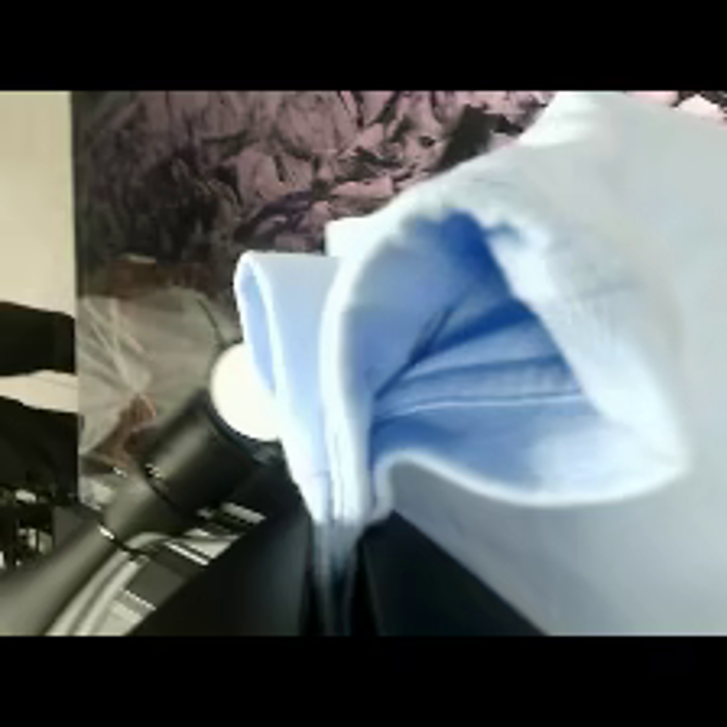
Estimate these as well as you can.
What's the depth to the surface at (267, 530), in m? 0.135 m
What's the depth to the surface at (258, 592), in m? 0.109 m
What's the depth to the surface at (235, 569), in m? 0.118 m
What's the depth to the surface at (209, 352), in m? 0.797 m
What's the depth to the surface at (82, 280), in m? 1.018 m
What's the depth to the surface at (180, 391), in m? 0.845 m
